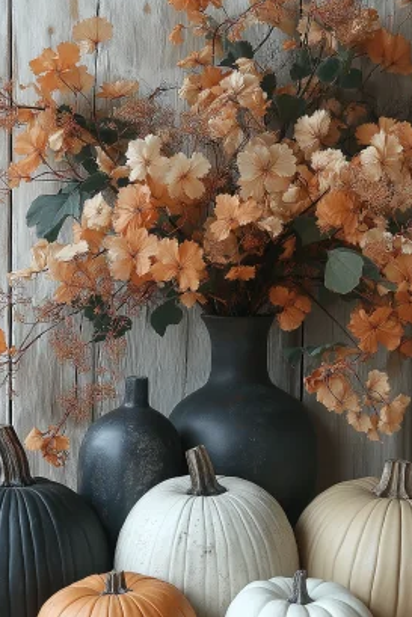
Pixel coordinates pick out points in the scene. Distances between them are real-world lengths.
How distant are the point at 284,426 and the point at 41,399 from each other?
0.38 m

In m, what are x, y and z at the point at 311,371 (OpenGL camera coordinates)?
(0.15, -0.09, -1.56)

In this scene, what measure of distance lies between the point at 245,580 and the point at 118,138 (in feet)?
2.06

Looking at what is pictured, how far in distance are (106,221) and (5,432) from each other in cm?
29

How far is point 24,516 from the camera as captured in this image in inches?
51.2

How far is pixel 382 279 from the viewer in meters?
1.39

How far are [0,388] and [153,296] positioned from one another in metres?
0.28

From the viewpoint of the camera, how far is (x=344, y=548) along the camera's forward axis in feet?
4.31

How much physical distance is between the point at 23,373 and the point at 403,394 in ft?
1.83

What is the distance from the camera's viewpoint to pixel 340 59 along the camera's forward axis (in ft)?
4.72

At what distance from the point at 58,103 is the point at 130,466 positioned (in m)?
0.54

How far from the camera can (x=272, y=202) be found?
52.7 inches

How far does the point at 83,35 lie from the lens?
1.47 metres

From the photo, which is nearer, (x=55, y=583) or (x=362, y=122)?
(x=55, y=583)

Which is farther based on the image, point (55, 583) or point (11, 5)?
point (11, 5)

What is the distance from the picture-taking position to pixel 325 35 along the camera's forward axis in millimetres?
1461

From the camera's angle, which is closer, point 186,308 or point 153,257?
point 153,257

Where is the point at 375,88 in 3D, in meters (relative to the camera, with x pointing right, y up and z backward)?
(0.24, 0.32, -1.55)

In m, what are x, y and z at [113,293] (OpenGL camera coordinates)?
(-0.13, 0.02, -1.46)

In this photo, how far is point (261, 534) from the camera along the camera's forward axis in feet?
4.24

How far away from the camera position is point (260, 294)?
1.47m
